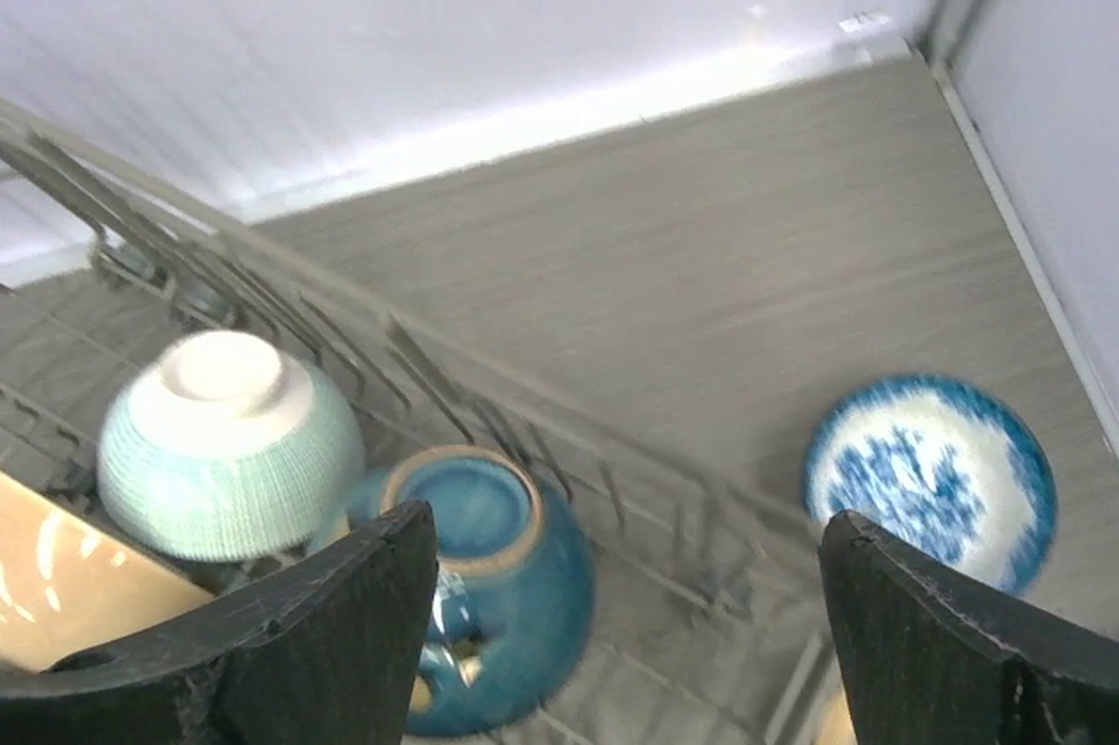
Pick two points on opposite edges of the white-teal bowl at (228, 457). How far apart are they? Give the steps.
True size ~ 9.7 cm
Opposite edges: (148, 544), (301, 362)
Size in pixels = sqrt((301 - 148)**2 + (544 - 362)**2) = 238 px
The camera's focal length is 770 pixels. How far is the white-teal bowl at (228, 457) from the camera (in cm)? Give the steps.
Depth = focal length * true size / size in pixels = 770 * 9.7 / 238 = 31.4 cm
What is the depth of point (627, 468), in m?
0.417
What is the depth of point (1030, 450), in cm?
36.7
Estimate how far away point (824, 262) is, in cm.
45.7
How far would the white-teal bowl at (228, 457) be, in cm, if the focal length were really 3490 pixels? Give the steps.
Depth = focal length * true size / size in pixels = 3490 * 9.7 / 238 = 142.2 cm
